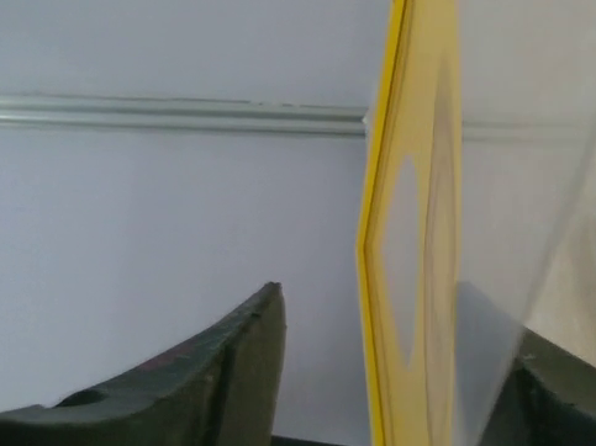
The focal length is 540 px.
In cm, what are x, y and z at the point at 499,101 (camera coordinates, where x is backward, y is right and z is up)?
(-20.3, 8.0, 4.9)

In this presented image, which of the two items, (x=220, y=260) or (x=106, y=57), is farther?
(x=220, y=260)

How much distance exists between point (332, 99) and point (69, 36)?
0.28 meters

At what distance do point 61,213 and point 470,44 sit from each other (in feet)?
1.81

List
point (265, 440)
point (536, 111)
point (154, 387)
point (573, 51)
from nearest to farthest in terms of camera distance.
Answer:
point (154, 387) < point (265, 440) < point (573, 51) < point (536, 111)

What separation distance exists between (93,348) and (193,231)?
0.16 meters

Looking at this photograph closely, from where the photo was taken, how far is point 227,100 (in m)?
0.67

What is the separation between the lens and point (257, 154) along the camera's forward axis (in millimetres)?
679

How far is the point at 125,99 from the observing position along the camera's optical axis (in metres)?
0.67

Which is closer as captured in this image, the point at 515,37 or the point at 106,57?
the point at 515,37

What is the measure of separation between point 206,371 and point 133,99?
0.63 meters

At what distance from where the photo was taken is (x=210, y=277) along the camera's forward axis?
2.096 feet

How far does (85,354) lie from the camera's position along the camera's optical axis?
618 millimetres

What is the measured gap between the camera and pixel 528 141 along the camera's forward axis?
17.7 centimetres

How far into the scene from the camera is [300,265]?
64.1 cm

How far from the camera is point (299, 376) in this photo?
0.61 meters

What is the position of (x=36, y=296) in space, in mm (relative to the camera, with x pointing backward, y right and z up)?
(-635, -281, -80)

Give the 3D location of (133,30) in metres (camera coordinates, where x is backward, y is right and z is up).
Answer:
(-0.541, -0.155, 0.186)

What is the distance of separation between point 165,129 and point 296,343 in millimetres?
305

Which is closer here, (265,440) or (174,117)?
(265,440)

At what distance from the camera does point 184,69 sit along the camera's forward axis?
1.992ft

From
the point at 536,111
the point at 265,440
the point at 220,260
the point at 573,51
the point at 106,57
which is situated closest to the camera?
the point at 265,440

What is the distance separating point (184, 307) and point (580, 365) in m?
0.58
